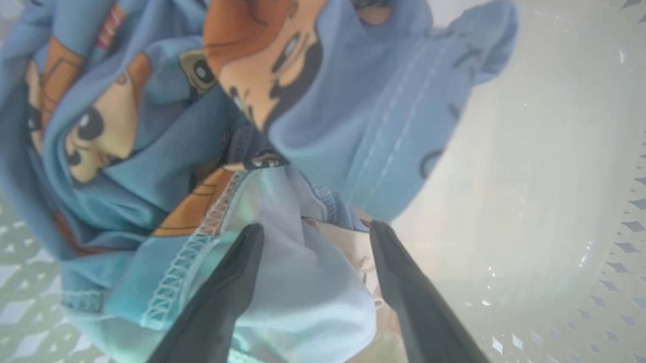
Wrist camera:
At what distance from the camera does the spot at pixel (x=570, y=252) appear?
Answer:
14.8 centimeters.
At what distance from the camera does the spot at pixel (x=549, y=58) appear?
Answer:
12.7 centimeters.
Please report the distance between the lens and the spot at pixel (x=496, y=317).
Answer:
15.8 centimeters.
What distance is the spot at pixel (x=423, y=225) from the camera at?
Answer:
15.5 centimeters.
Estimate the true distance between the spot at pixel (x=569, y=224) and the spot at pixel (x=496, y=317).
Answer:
6.8 centimeters.
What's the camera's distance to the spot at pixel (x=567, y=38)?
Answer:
12.2 centimeters.
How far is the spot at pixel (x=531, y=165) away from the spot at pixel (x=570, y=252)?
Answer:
5.7 centimeters.
